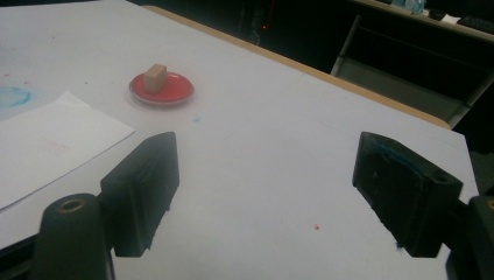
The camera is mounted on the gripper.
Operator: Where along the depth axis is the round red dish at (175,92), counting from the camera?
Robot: Approx. 32.0 cm.
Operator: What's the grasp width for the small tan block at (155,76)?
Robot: Approx. 2.9 cm.
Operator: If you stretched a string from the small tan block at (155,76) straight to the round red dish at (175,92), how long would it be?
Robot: Approx. 3.3 cm.
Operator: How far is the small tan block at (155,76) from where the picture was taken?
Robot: Approx. 29.6 cm.
